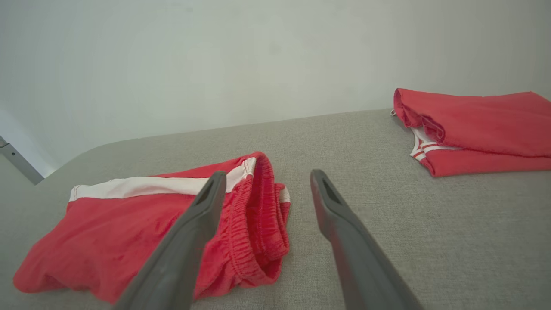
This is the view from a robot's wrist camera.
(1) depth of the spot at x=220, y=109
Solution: From the viewpoint of this photo, the spot at x=220, y=109 is 63.8 centimetres away.
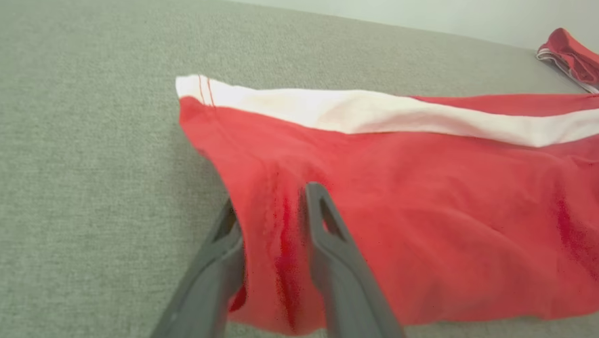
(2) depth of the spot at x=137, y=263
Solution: From the viewpoint of this photo, the spot at x=137, y=263 is 14.9 centimetres away.
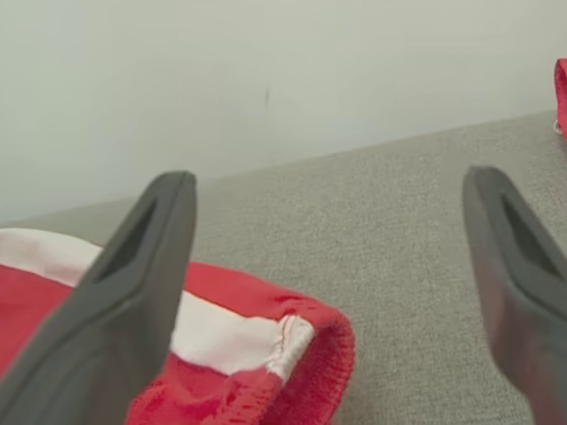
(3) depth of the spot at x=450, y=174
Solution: From the viewpoint of this photo, the spot at x=450, y=174 is 38.6 centimetres away.
